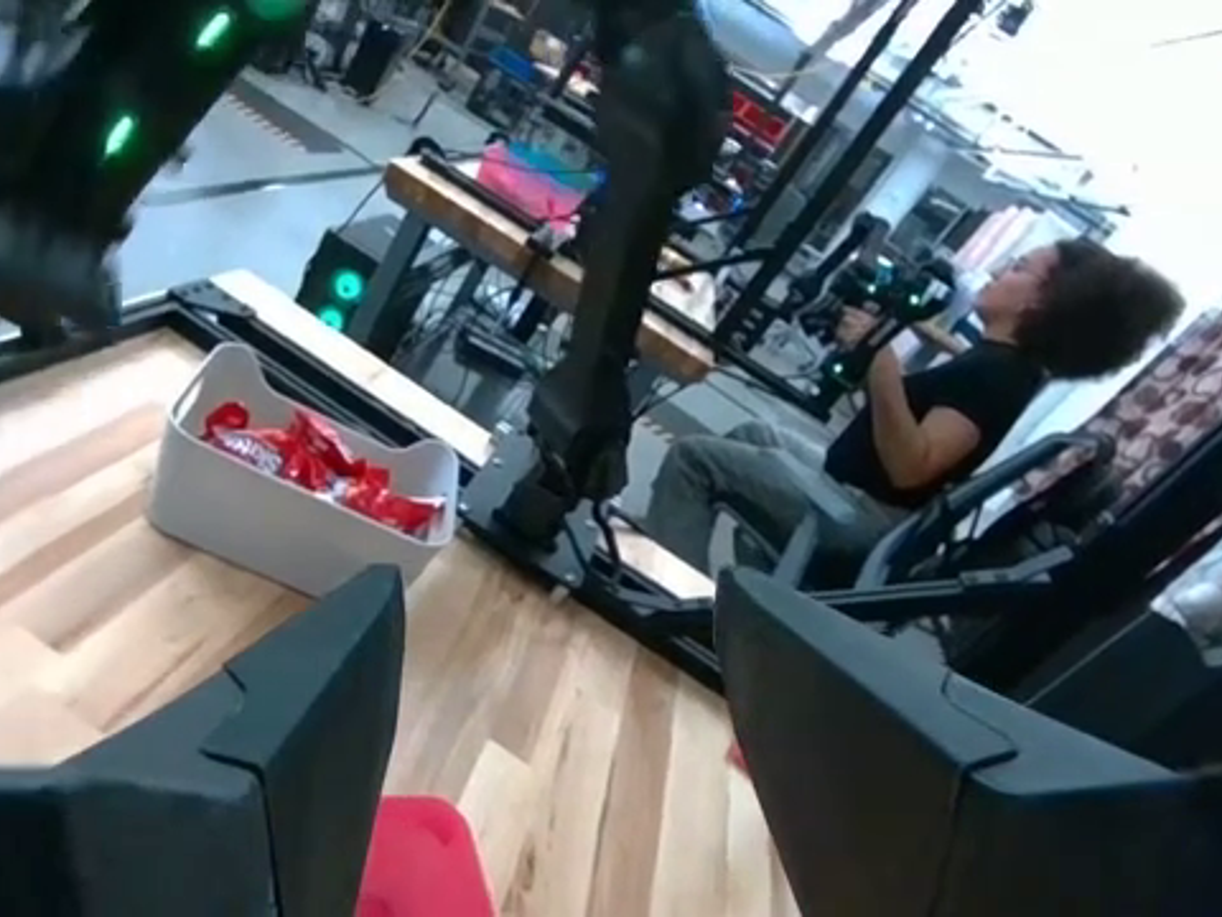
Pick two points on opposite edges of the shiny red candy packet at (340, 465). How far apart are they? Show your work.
True size ~ 17.0 cm
Edges: (215, 410), (441, 510)
Apparent size = sqrt((441 - 215)**2 + (510 - 410)**2) = 247 px
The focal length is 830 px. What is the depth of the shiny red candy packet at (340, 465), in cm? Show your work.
Distance from the camera = focal length * true size / apparent size = 830 * 17.0 / 247 = 57.1 cm
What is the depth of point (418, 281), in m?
2.135
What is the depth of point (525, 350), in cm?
284.2
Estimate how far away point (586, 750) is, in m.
0.574
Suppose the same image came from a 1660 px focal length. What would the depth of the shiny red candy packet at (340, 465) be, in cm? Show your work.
Distance from the camera = focal length * true size / apparent size = 1660 * 17.0 / 247 = 114.3 cm
